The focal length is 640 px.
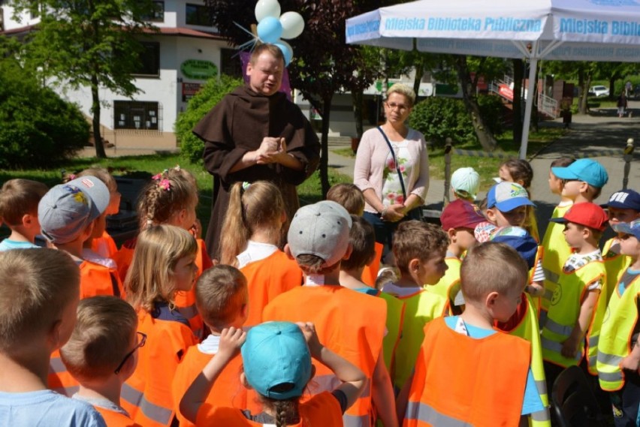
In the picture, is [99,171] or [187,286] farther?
[99,171]

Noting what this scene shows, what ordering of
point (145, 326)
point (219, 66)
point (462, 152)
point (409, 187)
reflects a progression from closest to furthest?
point (145, 326), point (409, 187), point (462, 152), point (219, 66)

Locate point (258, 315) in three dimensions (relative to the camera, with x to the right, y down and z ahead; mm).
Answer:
(-287, 478, 2994)

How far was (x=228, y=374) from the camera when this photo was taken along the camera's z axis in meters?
2.28

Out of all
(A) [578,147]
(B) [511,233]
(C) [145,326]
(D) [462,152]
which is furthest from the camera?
(A) [578,147]

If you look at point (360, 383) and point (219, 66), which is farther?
point (219, 66)

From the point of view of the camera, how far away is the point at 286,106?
4277mm

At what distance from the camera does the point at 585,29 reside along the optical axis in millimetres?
5352

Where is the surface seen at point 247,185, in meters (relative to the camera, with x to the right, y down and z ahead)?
(-0.42, -0.16, 3.67)

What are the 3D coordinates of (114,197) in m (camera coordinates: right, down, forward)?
(-1.24, -0.10, 3.86)

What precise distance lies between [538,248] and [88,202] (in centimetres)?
226

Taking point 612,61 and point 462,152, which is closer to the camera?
point 612,61

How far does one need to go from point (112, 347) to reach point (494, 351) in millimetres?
1320

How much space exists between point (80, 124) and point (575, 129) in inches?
926

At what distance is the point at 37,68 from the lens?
998 inches

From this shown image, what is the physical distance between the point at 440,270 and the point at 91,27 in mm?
24460

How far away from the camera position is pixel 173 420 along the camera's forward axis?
2705 millimetres

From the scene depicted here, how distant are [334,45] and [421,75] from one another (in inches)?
726

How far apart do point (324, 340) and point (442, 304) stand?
74 centimetres

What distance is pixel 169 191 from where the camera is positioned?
3.46 metres

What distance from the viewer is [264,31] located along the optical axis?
502 cm

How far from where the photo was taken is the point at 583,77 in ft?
151

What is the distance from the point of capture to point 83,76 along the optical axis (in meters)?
24.4
